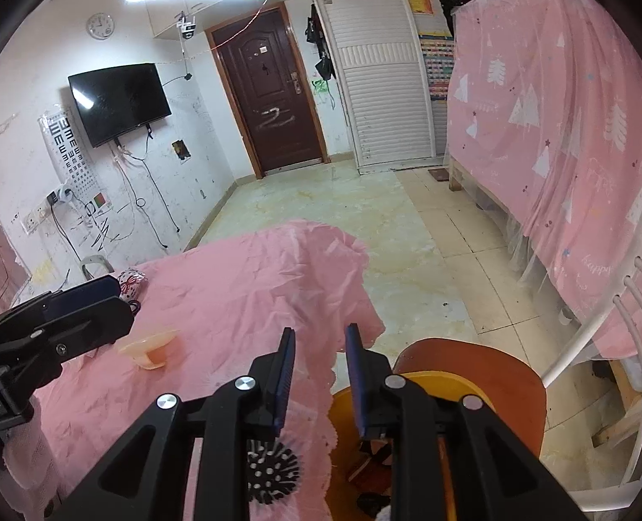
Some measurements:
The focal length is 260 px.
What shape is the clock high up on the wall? Round
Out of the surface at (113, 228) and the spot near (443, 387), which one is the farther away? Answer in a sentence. The surface at (113, 228) is the more distant one.
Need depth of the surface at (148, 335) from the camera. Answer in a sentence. That's 23.3 cm.
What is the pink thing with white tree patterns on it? It is a fabric curtain hanging around a bed.
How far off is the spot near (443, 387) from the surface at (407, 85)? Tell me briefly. 233.0 cm
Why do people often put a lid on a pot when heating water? The lid keeps heat in, so the water boils faster.
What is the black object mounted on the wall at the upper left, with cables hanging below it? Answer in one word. Television
